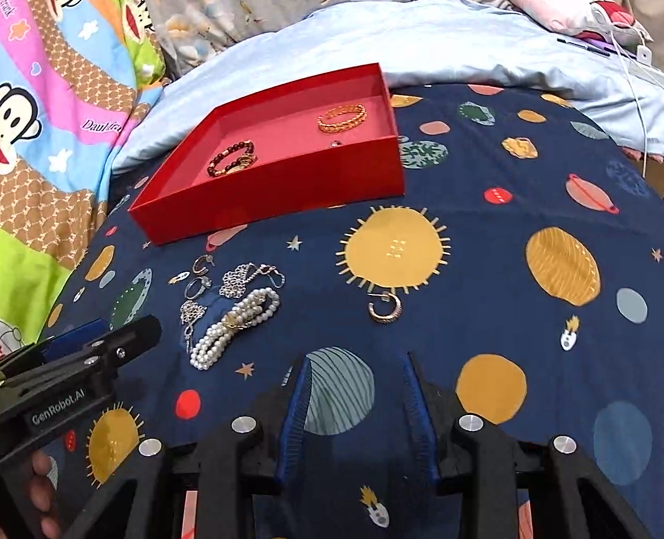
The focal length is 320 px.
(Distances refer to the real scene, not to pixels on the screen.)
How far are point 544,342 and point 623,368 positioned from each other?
1.99 inches

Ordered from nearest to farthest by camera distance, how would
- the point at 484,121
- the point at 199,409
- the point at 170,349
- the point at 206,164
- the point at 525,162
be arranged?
the point at 199,409 < the point at 170,349 < the point at 525,162 < the point at 484,121 < the point at 206,164

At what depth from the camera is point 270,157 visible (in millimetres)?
331

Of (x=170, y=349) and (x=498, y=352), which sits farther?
(x=170, y=349)

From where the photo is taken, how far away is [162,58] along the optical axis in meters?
0.799

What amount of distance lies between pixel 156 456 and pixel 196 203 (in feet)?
0.706

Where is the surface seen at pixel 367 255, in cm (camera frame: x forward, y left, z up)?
(19.8, -2.2, 0.9)

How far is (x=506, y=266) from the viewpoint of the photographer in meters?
0.165

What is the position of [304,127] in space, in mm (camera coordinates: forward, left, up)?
(360, 35, 172)

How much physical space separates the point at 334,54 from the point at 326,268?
1.626 feet

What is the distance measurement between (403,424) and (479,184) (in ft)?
0.587

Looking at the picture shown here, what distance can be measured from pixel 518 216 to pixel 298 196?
0.513 ft

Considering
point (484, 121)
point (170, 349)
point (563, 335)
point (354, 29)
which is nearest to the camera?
point (563, 335)

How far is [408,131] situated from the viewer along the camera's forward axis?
29.2 cm

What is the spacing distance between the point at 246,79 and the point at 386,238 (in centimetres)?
51.8

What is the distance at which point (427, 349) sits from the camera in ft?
0.491

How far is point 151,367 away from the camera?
19.0 centimetres

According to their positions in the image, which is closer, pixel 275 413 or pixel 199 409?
pixel 275 413

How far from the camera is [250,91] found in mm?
447

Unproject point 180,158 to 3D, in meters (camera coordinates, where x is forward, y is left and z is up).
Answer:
(0.326, 0.177, 0.129)

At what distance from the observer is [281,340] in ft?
0.582

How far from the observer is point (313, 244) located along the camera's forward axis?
0.712ft
